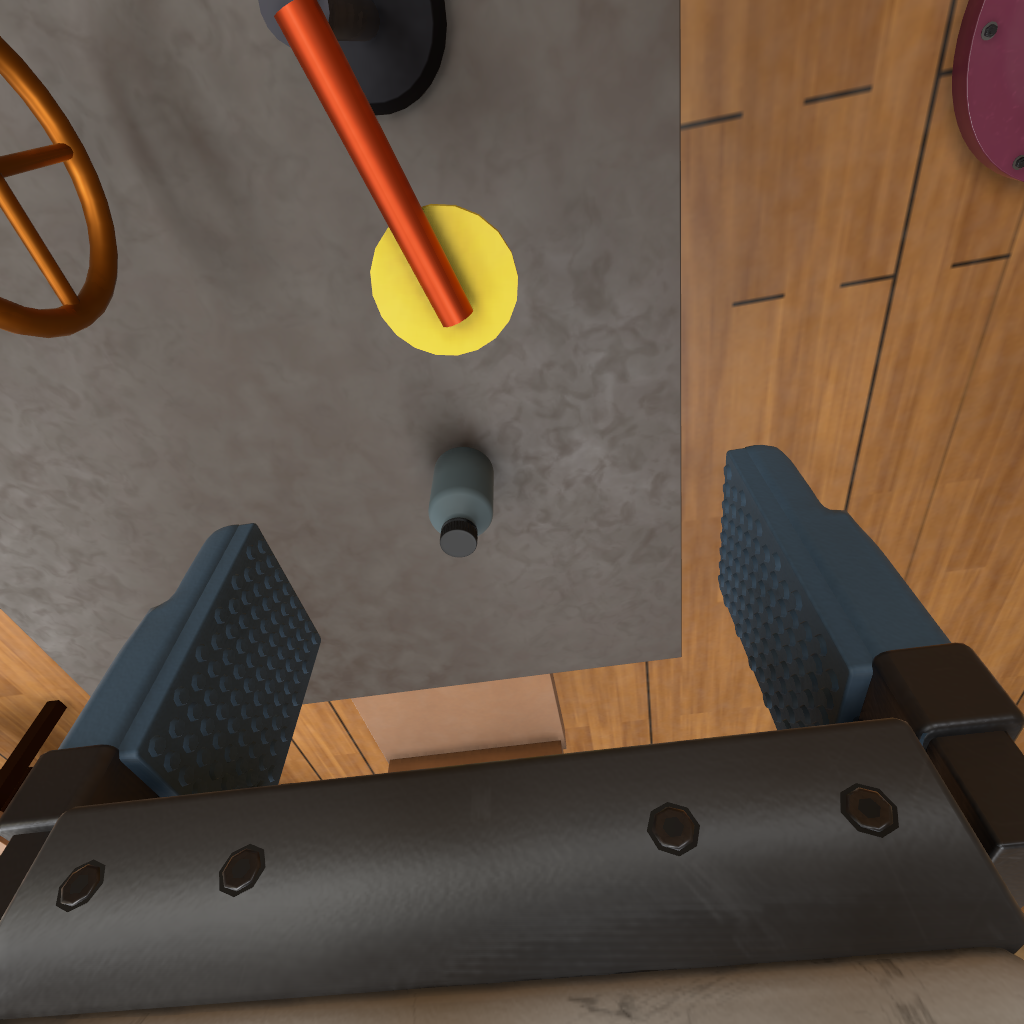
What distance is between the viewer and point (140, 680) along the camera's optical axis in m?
0.092

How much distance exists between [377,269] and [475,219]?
0.240 ft

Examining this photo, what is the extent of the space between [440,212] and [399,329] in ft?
0.273

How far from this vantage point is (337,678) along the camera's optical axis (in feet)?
3.298

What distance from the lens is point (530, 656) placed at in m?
0.979

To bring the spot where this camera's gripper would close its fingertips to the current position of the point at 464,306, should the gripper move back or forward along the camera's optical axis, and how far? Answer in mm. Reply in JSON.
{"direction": "forward", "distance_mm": 268}

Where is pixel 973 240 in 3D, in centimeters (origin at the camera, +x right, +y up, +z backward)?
(100.0, 58.8, -129.8)

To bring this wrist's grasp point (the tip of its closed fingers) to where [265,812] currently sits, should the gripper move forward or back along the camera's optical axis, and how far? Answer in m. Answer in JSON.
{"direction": "back", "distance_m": 0.066}

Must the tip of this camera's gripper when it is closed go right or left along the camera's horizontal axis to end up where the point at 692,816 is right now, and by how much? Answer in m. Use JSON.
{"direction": "right", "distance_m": 0.020}

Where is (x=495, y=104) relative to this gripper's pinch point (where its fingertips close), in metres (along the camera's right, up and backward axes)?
(-0.012, 0.362, -0.388)

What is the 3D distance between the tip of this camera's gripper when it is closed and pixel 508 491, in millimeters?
644

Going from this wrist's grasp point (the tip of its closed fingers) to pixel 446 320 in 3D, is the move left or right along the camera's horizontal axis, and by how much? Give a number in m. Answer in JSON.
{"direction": "left", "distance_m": 0.041}

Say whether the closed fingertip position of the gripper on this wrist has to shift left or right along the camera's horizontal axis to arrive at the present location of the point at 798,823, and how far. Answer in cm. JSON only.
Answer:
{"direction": "right", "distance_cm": 2.9}

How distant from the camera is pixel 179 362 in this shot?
0.658m

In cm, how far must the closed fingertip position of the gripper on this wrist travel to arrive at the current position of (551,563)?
72.7

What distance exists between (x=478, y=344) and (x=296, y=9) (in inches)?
8.04

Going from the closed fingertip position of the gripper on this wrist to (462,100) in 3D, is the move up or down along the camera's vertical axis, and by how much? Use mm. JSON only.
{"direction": "up", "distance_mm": 364}

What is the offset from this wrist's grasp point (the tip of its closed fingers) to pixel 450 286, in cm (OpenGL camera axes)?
(-3.7, 15.6, -25.7)

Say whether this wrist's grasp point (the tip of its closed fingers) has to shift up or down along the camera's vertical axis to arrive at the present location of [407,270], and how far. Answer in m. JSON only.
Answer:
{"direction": "up", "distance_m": 0.171}

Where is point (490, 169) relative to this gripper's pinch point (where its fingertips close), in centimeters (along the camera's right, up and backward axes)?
(-1.7, 32.3, -41.8)
